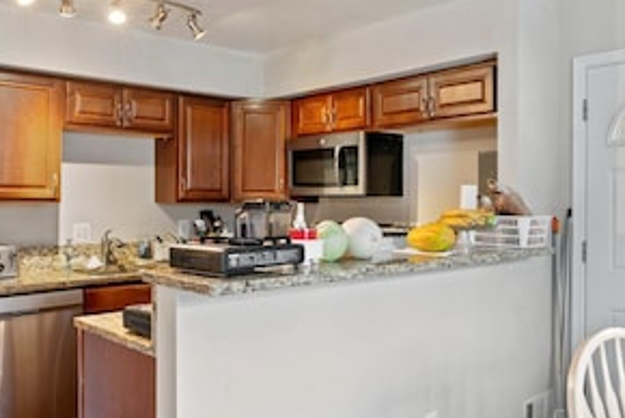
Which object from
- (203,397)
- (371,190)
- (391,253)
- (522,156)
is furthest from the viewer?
(371,190)

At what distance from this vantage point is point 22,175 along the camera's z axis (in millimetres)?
3587

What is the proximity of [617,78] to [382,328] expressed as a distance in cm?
179

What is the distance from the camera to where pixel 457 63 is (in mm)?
3371

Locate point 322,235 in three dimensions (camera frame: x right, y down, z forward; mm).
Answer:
(37, 93, 2261)

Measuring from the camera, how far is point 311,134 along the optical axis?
4307mm

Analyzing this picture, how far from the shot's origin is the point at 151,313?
1945mm

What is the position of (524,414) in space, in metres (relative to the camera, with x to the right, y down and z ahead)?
(1.01, 0.98, 3.08)

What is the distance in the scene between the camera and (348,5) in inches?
134

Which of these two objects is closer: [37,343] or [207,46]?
[37,343]

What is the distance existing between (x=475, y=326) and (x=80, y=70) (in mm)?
2515

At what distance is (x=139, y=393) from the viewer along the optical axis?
1.97m

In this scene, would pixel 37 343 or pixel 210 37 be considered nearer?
pixel 37 343

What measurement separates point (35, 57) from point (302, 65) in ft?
5.11

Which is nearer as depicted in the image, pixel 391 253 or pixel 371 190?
pixel 391 253

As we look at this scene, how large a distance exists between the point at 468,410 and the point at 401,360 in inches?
21.1

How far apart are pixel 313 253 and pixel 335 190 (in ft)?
6.18

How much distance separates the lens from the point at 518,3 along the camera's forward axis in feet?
10.0

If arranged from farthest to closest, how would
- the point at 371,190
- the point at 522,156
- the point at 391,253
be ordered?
the point at 371,190 → the point at 522,156 → the point at 391,253

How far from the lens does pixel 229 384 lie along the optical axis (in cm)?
189

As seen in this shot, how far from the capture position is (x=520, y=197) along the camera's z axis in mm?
3088

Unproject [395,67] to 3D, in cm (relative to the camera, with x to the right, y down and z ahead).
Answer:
(46, -77, 359)

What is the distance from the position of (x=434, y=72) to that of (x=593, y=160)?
942mm
